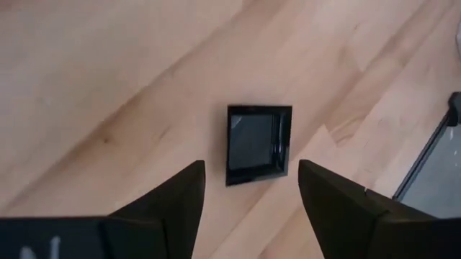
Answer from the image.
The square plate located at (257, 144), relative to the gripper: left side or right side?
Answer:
right
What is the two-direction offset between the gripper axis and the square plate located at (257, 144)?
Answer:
right: 11 millimetres, then down: 22 millimetres
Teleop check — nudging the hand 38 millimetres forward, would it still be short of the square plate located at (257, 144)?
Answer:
yes
